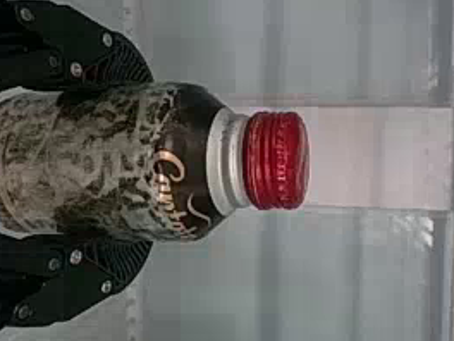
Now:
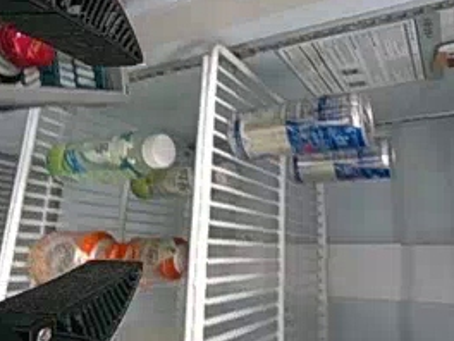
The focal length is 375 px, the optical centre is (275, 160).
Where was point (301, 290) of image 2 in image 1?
hidden
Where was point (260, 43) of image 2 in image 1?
out of view
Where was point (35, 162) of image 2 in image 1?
out of view
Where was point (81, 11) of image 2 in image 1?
moved
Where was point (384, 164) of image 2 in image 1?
out of view
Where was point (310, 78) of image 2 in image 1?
out of view
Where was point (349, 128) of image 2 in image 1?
out of view
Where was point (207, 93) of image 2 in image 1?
out of view
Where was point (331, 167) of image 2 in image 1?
out of view
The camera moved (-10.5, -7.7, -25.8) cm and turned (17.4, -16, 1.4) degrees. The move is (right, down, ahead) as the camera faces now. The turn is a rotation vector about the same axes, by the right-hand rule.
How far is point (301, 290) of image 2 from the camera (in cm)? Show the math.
In image 1: hidden, so can't triangulate
Depth by eye ≈ 55.4 cm
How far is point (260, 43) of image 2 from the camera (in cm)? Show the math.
In image 1: out of view, so can't triangulate
Depth by eye ≈ 38.7 cm
